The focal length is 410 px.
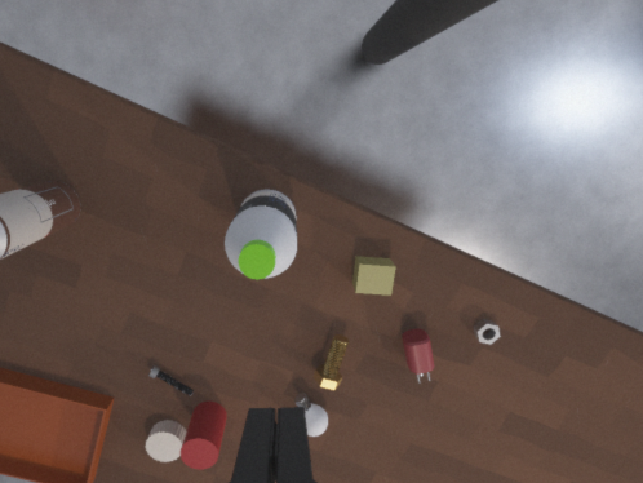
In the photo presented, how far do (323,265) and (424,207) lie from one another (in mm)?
755

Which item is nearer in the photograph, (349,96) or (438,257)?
(438,257)

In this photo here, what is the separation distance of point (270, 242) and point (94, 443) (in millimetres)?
432

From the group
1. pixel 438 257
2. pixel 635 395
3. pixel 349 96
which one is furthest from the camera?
pixel 349 96

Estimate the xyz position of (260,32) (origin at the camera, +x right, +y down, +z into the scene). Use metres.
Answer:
(-0.155, -0.522, 1.018)

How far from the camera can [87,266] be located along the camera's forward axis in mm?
474

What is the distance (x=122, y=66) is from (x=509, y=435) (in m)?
1.133

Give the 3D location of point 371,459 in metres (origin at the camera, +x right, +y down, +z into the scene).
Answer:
(0.069, 0.305, 0.584)

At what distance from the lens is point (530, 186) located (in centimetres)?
118.5

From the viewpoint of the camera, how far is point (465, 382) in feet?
1.825

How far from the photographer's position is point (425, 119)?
3.642 ft

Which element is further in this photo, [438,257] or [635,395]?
[635,395]

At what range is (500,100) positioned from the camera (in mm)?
1110

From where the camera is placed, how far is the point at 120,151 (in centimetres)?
43.8

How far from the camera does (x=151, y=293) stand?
1.606 feet

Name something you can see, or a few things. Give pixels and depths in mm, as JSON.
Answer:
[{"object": "bulb", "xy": [313, 415], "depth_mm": 521}, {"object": "block", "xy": [373, 275], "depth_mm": 472}, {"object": "charger", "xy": [418, 351], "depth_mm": 498}, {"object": "bottle", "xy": [262, 235], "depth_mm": 344}, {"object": "cylinder", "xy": [204, 435], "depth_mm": 482}, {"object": "can", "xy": [8, 221], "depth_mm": 333}]

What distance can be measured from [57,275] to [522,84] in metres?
1.139

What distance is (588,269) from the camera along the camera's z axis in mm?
1274
